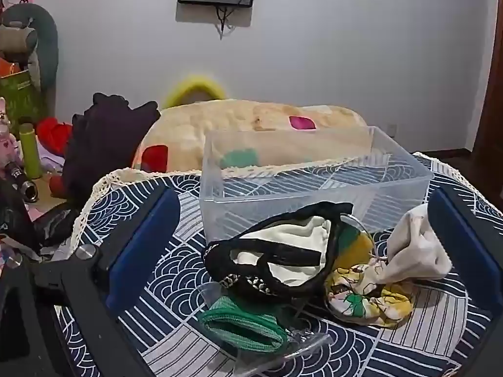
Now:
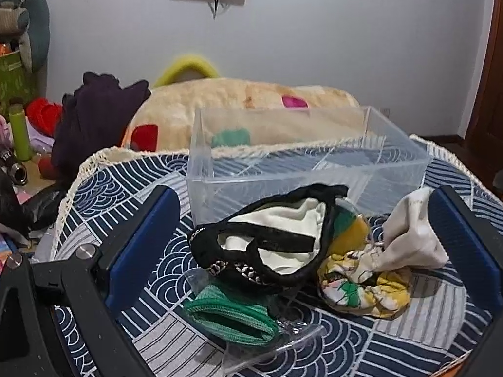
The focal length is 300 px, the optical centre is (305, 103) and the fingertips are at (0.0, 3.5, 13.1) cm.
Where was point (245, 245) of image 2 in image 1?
[256, 259]
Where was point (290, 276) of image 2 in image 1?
[298, 287]
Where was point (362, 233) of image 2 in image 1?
[366, 248]
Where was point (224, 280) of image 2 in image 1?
[236, 292]
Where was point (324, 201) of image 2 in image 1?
[330, 218]
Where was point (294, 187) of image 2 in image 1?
[301, 205]
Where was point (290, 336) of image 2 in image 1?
[298, 344]
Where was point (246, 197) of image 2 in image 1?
[256, 215]
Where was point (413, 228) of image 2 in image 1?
[414, 243]
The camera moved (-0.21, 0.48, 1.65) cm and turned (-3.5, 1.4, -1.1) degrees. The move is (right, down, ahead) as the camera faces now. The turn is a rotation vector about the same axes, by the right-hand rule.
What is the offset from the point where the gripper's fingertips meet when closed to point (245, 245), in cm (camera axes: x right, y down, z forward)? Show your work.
In image 1: (256, 259)
Lens distortion: too large to triangulate
Depth by eye ≈ 18.3 cm
Right of the camera ≈ -4.0 cm
Down from the camera ≈ 9.5 cm
Offset = (right, down, depth) − fingertips = (-4.0, 9.5, 18.3) − (0.0, 3.5, 13.1) = (-4.0, 6.0, 5.2) cm
Would the fingertips close on that exact spot? no
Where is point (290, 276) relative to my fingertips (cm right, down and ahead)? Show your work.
In image 1: (298, 287)
Lens distortion: too large to triangulate
Depth by eye ≈ 17.3 cm
Right of the camera ≈ -1.0 cm
Down from the camera ≈ 11.3 cm
Offset = (right, down, depth) − fingertips = (-1.0, 11.3, 17.3) − (0.0, 3.5, 13.1) = (-1.0, 7.8, 4.2) cm
Would the fingertips close on that exact spot? no
